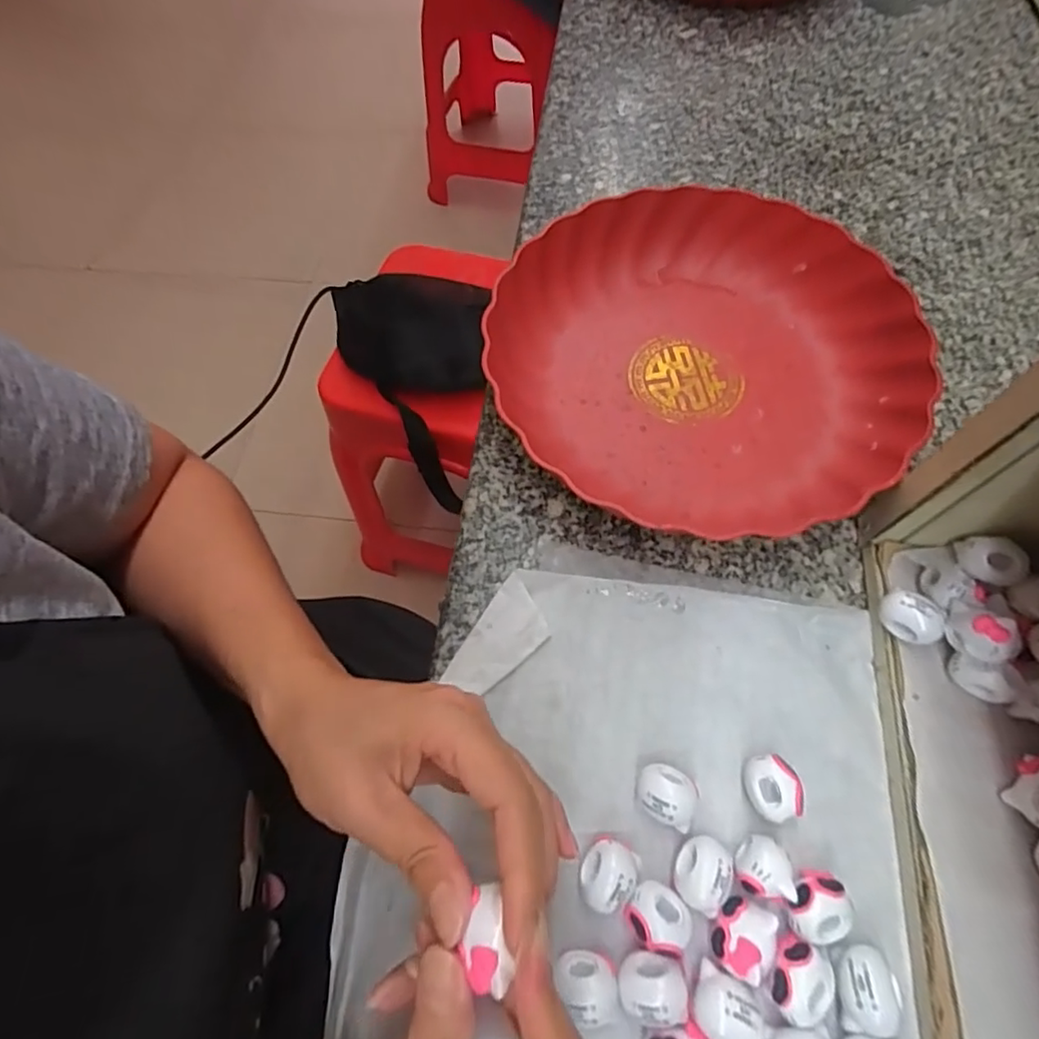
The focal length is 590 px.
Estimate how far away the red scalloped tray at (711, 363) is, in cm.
35.8
